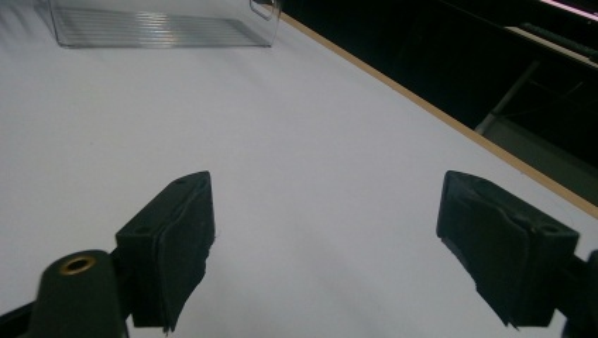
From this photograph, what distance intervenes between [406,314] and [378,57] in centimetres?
154.8

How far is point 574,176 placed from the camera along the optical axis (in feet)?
4.50

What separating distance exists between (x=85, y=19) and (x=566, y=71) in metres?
1.14

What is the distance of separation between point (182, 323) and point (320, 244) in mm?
91

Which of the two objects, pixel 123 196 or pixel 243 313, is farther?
pixel 123 196

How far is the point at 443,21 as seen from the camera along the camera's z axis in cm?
139.0

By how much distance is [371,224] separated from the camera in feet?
0.73

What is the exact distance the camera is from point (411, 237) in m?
0.22

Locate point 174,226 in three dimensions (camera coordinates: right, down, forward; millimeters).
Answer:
(-28, 13, 68)

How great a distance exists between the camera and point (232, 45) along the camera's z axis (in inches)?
15.51

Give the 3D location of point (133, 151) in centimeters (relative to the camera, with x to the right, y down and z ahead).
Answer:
(-11.3, -1.2, 20.9)

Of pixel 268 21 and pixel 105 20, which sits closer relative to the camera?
pixel 105 20

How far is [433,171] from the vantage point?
30.6 cm

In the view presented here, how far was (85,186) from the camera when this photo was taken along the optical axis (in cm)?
17.7

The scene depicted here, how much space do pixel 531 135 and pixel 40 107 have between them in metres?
1.81

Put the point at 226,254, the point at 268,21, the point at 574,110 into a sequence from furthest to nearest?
the point at 574,110 > the point at 268,21 > the point at 226,254

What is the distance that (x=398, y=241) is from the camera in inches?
8.58
